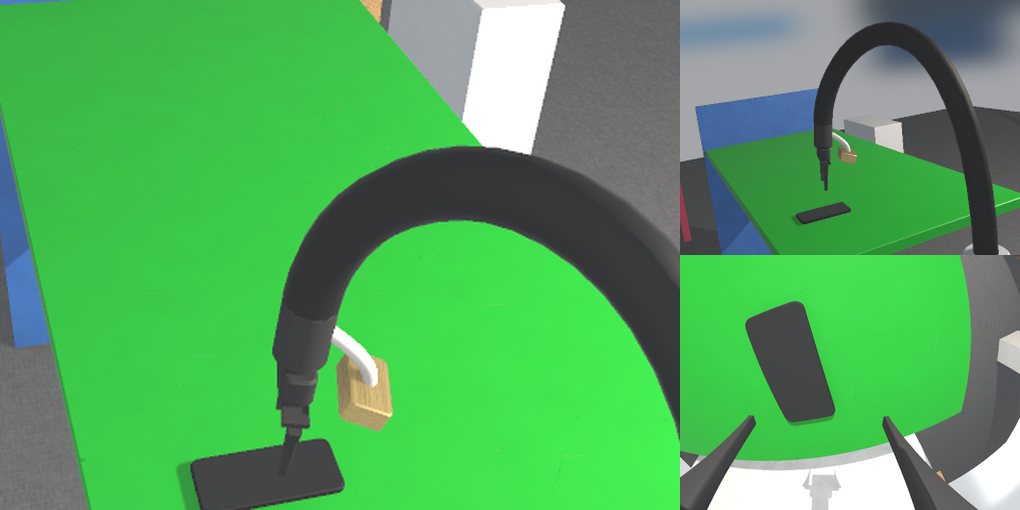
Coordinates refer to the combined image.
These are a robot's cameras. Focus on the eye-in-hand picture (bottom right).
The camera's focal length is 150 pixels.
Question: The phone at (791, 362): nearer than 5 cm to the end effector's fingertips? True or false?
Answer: False.

